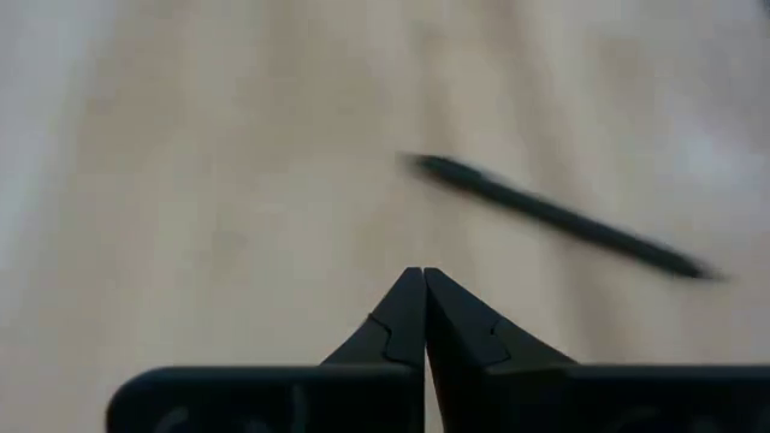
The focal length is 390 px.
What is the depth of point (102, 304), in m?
0.16
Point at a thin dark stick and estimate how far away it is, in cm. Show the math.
Pixel: (442, 167)
Endpoints: (414, 157), (712, 278)
Size in pixels = √((712 - 414)² + (278 - 157)²) = 322 px
Actual size ≈ 14.3 cm
Depth = focal length × actual size / size in pixels = 390 × 14.3 / 322 = 17.3 cm
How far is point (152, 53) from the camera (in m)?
0.22
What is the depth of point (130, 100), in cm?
20.4
